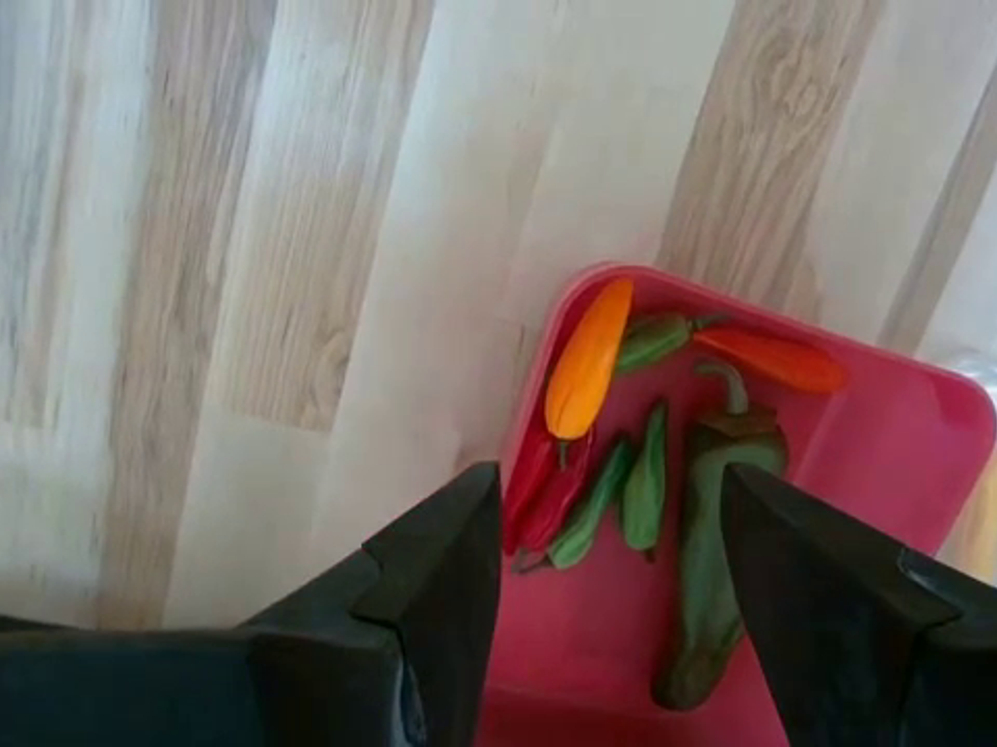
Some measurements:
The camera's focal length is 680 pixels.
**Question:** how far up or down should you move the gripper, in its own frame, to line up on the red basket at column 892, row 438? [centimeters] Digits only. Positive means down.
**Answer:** 3.5

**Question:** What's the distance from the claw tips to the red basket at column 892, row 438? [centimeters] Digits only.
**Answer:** 14.2

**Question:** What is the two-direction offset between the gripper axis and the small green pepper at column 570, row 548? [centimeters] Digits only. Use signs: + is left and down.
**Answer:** (0.4, 8.1)

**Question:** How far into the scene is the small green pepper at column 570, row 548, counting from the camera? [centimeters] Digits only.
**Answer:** 23.6

